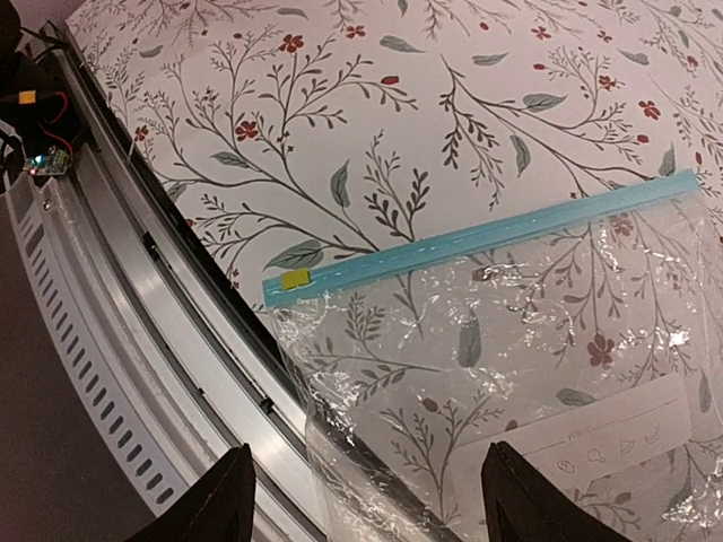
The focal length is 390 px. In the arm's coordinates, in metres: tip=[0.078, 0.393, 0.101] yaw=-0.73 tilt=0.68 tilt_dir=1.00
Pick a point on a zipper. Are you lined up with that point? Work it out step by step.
Zipper: pixel (433, 251)
Where the gripper would land if lowered vertically: (391, 416)
Gap right in the picture ≈ 0.024 m
Gap up in the picture ≈ 0.082 m
Picture right, in the arm's axes = (cos(yaw), sin(yaw)) = (cos(-0.73), sin(-0.73)) = (0.745, -0.667)
Picture up, in the arm's axes = (-sin(yaw), cos(yaw)) = (0.667, 0.745)
Move = gap right * picture right + gap up * picture up = 0.024 * (0.745, -0.667) + 0.082 * (0.667, 0.745) = (0.073, 0.045) m
Target = tip + move = (0.078, 0.393) + (0.073, 0.045) = (0.151, 0.438) m
Length of the move = sqrt(0.073^2 + 0.045^2) = 0.086 m
Lined up (within 0.02 m)? 0.086 >= 0.02, so no
